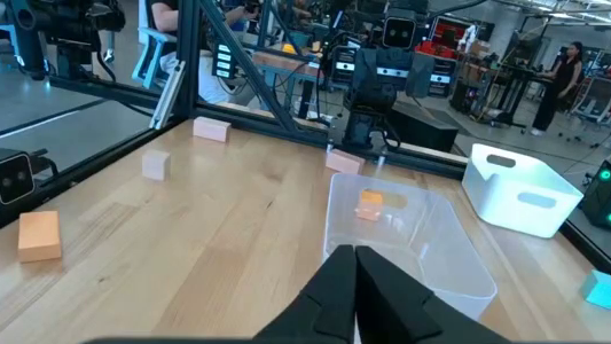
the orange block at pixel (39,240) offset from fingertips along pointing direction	20 centimetres
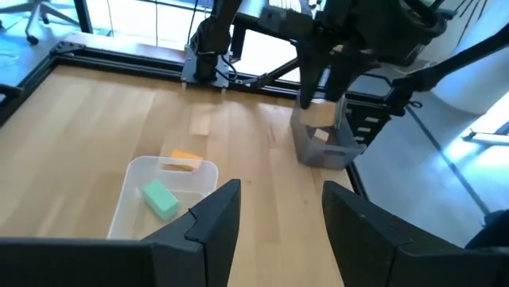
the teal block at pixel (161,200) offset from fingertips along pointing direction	27 centimetres
